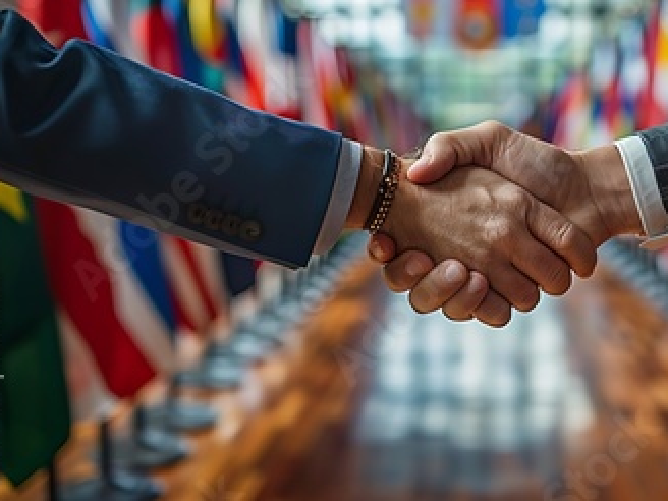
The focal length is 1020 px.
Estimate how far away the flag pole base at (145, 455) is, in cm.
289.8
